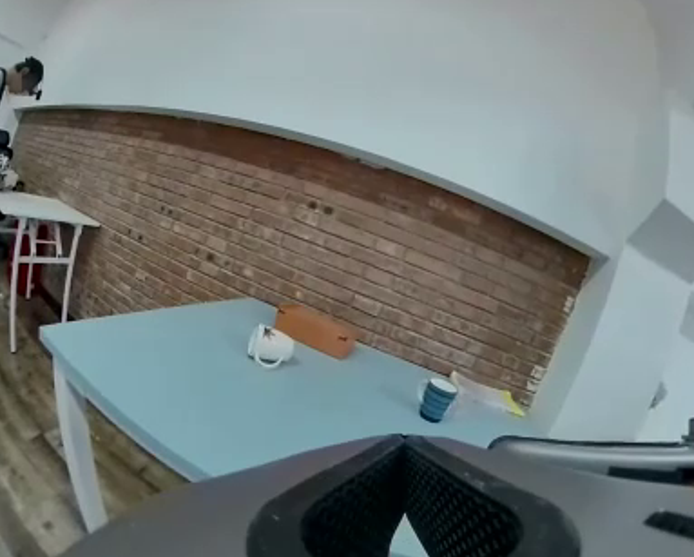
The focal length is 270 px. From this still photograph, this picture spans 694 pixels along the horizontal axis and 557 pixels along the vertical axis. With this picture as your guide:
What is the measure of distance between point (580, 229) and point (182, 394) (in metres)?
1.185

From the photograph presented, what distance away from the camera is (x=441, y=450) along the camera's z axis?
0.087 meters

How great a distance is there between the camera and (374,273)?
1.032 meters

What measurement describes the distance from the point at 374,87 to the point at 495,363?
1.138m

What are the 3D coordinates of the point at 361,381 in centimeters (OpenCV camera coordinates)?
(3.3, 27.2, 69.1)

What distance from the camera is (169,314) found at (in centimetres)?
68.2

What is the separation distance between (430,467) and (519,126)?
1094 mm

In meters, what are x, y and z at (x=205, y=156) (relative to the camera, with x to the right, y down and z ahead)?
(-0.676, -0.575, 1.222)

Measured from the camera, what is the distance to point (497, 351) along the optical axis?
3.011ft

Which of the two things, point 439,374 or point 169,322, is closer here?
point 169,322

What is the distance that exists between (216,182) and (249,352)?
2.997 ft

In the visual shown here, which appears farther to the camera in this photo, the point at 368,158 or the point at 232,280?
the point at 232,280

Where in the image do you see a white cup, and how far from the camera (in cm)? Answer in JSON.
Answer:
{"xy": [269, 347], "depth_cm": 61.0}

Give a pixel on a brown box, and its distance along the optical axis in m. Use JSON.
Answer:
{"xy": [318, 331], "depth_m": 0.811}

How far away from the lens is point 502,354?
0.912 m

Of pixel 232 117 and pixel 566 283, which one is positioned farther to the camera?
pixel 232 117

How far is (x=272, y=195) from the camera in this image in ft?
3.722

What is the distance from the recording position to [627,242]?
2.124ft

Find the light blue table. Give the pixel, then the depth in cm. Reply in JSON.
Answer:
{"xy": [174, 389], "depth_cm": 41.3}

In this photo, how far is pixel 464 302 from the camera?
95.3cm
